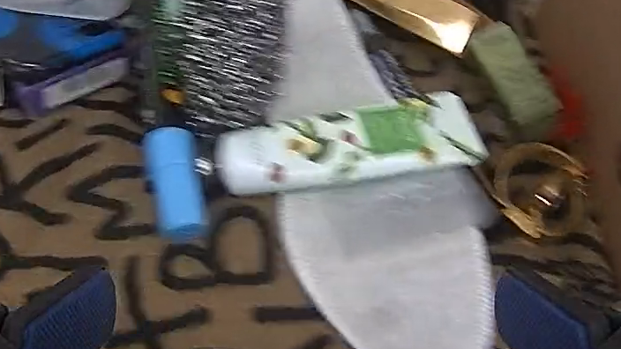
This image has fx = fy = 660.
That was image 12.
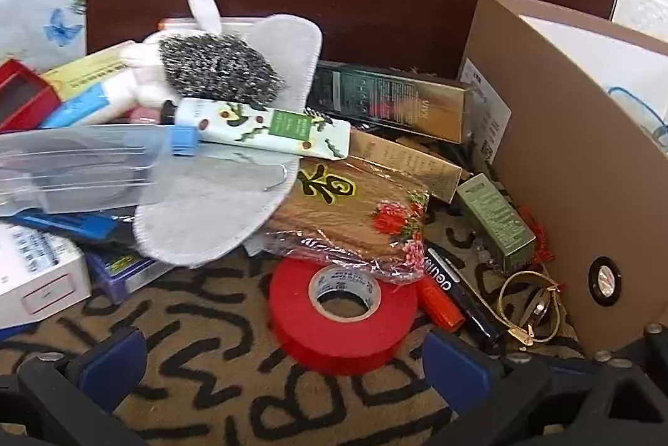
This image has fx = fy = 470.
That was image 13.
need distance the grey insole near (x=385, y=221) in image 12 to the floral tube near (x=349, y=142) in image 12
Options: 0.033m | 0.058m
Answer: 0.033m
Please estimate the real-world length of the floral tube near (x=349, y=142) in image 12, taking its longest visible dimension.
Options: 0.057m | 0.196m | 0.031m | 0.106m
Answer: 0.106m
